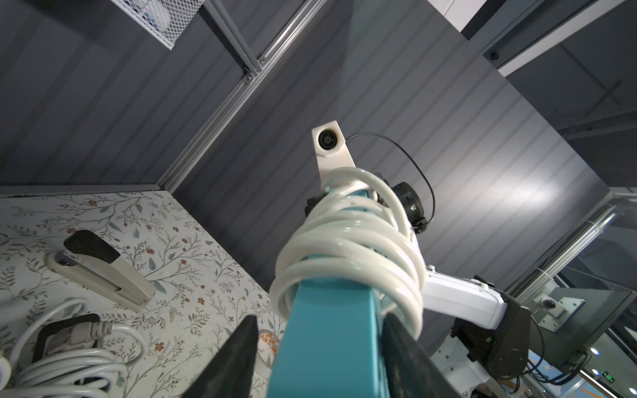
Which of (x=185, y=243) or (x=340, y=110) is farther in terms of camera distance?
(x=340, y=110)

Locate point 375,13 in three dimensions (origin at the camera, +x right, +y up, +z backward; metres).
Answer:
(0.170, 0.515, -0.663)

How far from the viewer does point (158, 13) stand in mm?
281

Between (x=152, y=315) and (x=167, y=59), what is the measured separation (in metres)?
0.457

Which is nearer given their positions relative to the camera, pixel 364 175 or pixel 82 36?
pixel 364 175

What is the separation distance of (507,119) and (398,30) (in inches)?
15.91

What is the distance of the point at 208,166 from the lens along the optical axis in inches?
28.49

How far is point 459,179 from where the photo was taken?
67.6 cm

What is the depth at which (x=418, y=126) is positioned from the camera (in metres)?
0.674

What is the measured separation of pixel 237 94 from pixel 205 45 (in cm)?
18.7

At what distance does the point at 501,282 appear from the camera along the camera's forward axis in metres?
0.687

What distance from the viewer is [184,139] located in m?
0.661

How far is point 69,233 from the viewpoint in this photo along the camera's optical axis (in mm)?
383

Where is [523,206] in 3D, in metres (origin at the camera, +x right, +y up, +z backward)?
(0.615, -0.022, -0.669)

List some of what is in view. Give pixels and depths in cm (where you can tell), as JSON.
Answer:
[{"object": "thick white cord", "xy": [348, 240]}, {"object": "teal plastic power strip", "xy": [330, 345], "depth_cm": 6.5}]

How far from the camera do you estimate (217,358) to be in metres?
0.070

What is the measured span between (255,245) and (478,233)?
0.696 metres

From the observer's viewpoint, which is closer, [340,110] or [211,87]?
[211,87]
